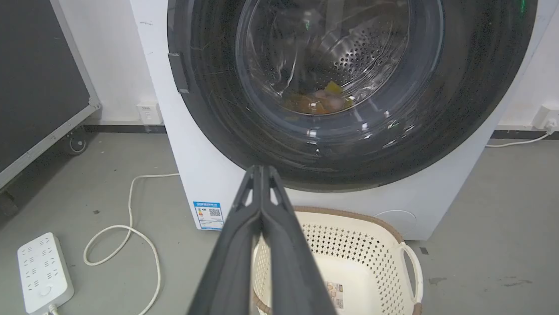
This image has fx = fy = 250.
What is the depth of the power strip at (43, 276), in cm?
57.8
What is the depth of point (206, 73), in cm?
38.3
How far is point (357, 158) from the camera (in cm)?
43.7
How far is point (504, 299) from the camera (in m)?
0.516
